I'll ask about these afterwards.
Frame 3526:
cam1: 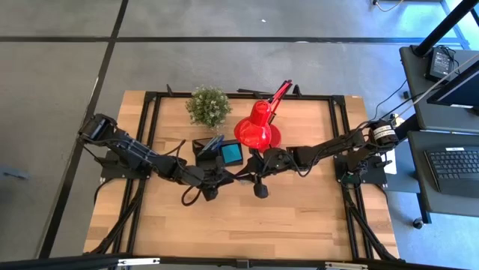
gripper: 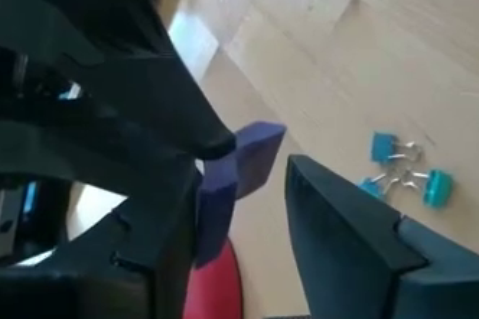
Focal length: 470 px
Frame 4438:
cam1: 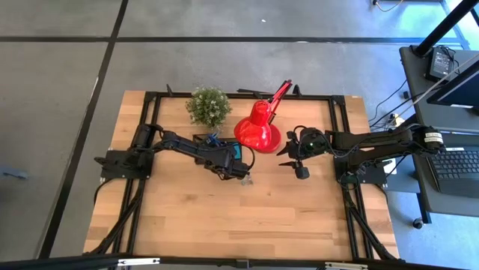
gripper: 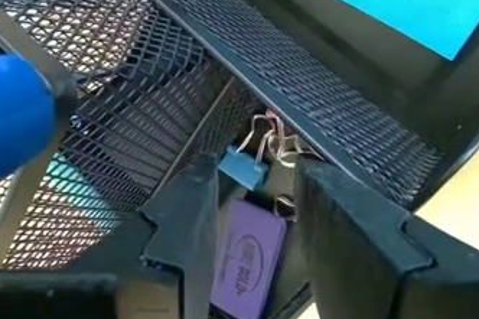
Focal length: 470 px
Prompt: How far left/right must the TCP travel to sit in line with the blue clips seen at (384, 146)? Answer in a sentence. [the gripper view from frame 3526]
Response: It's 8.5cm to the right.

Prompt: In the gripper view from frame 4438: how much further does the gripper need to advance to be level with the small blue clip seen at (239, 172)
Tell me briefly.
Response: About 4.4cm.

